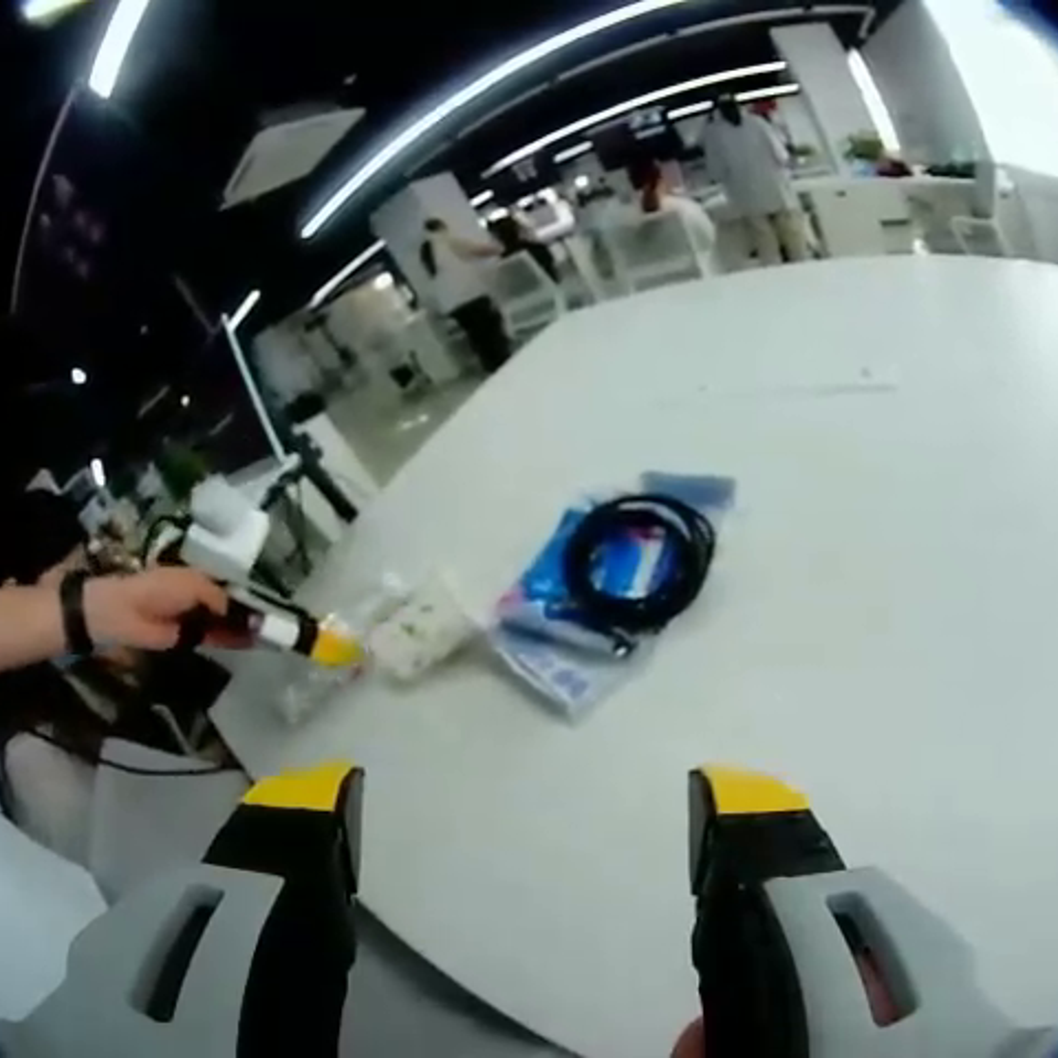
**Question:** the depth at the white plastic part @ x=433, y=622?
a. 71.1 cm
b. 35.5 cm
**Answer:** b. 35.5 cm

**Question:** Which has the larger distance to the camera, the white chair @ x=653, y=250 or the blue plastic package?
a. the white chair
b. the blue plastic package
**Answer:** a. the white chair

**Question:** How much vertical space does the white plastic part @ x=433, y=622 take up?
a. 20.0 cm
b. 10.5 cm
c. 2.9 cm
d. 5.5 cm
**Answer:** d. 5.5 cm

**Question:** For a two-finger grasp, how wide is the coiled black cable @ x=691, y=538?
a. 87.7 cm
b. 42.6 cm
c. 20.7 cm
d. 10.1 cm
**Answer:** d. 10.1 cm

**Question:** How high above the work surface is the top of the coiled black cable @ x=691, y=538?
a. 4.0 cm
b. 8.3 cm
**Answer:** a. 4.0 cm

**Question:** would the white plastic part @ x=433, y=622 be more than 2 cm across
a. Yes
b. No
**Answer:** a. Yes

